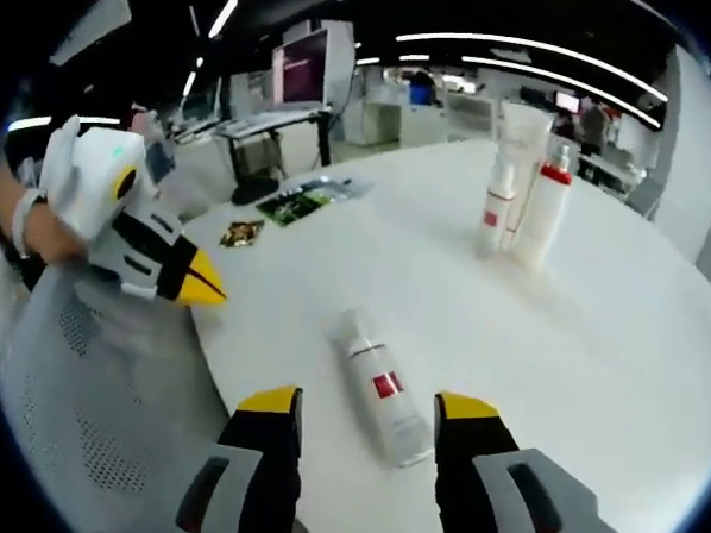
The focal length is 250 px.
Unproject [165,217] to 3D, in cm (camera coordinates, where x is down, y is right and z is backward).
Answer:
(-4.4, -16.1, -16.6)

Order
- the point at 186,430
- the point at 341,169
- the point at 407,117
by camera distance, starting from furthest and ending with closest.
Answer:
the point at 407,117, the point at 341,169, the point at 186,430

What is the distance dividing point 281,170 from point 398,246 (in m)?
1.818

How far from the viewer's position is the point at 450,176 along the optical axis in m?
0.490

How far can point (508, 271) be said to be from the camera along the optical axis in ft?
0.839

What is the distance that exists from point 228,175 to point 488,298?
1.718 meters

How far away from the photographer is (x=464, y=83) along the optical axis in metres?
3.057

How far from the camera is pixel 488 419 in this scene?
0.069 m

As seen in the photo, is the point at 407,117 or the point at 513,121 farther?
the point at 407,117

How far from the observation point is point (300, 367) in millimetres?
185

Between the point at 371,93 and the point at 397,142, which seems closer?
the point at 371,93

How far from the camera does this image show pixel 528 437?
12.0 centimetres

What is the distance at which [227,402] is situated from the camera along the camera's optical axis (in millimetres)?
158

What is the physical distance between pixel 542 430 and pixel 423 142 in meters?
2.776

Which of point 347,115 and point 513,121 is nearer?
point 513,121

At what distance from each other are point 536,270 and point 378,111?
345.7 centimetres

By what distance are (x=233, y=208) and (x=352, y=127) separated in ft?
10.823

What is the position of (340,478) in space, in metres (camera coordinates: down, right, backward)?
(0.134, -0.012, -0.118)

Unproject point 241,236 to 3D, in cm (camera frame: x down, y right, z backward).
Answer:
(-4.5, -16.5, -33.9)

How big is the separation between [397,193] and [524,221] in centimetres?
22.8

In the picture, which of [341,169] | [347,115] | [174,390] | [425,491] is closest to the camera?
[425,491]

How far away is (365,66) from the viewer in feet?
10.450

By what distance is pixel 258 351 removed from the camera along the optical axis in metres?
0.196
